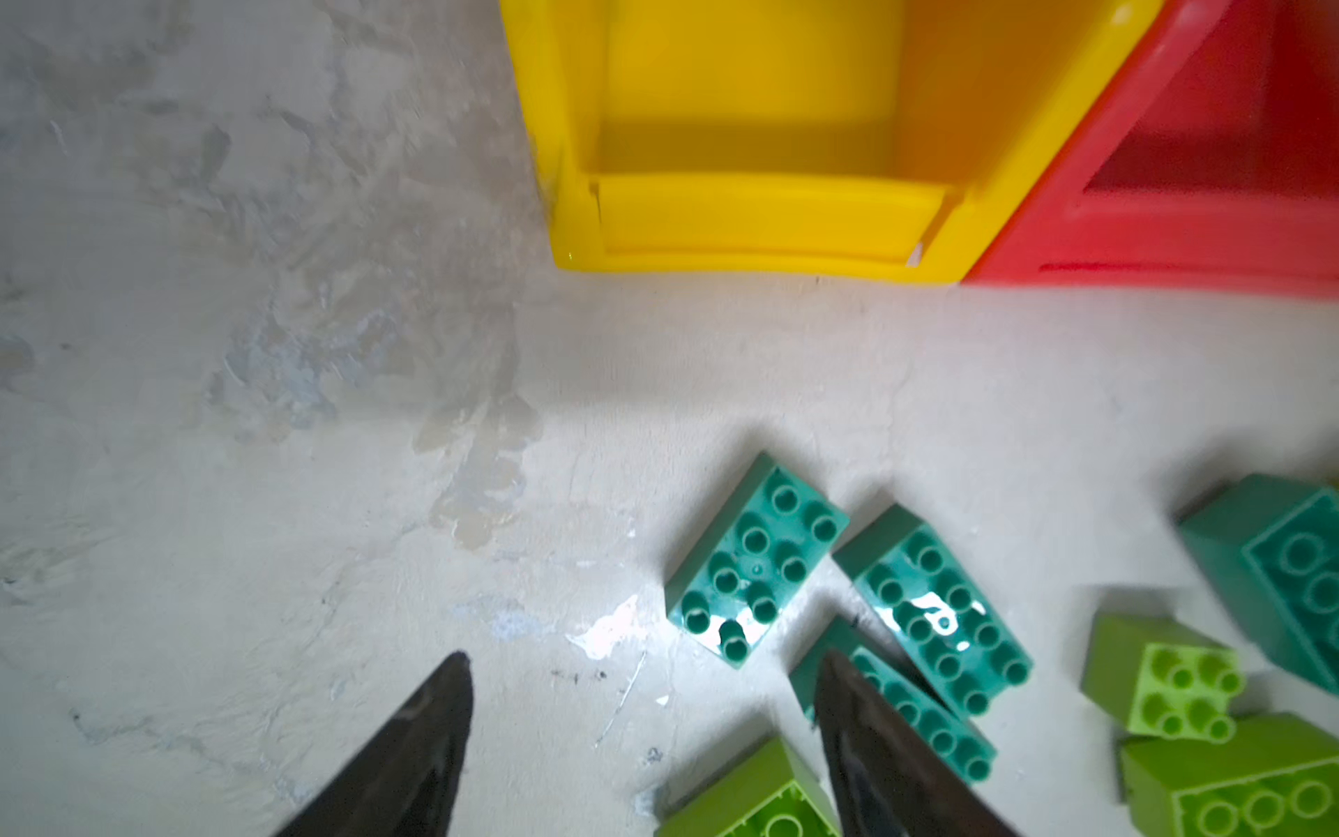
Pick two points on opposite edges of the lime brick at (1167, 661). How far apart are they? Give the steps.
True size ≈ 3.9 cm
Edge pixels: (1153, 735), (1175, 621)
Size in the image = √((1175 − 1153)² + (735 − 621)²) = 116 px
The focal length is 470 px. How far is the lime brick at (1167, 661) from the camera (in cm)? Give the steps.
Depth = focal length × true size / size in the image = 470 × 3.9 / 116 = 15.8 cm
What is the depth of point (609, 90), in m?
0.159
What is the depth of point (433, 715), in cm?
7.4
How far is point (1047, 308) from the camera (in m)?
0.167
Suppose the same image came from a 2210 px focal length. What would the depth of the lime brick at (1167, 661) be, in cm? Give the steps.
Depth = focal length × true size / size in the image = 2210 × 3.9 / 116 = 74.3 cm
